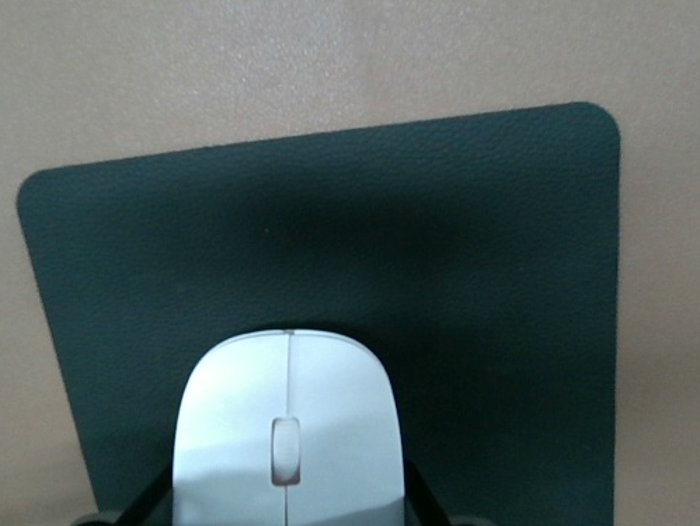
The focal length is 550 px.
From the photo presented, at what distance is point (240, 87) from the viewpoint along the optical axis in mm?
135

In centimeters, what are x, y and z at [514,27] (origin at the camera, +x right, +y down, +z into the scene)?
(3.9, -5.6, 13.2)

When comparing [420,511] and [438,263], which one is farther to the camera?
[438,263]

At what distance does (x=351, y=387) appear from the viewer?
0.141 m

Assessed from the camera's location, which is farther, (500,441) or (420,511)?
(500,441)

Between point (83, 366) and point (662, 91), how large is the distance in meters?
0.171

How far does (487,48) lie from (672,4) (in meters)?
0.043

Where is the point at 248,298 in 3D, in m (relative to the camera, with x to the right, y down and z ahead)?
(-0.028, 0.010, 0.149)

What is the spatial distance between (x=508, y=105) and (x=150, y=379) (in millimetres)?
122

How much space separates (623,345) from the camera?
15.4cm

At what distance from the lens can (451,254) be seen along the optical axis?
0.147 metres

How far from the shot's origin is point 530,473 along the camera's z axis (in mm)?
164

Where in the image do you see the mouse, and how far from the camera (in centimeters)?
(289, 476), 13.3 centimeters

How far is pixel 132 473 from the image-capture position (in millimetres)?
162

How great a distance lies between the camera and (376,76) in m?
0.135

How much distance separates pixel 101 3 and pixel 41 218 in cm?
5.7

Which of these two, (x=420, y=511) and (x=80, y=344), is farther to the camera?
(x=80, y=344)

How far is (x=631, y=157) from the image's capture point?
14.1 centimetres
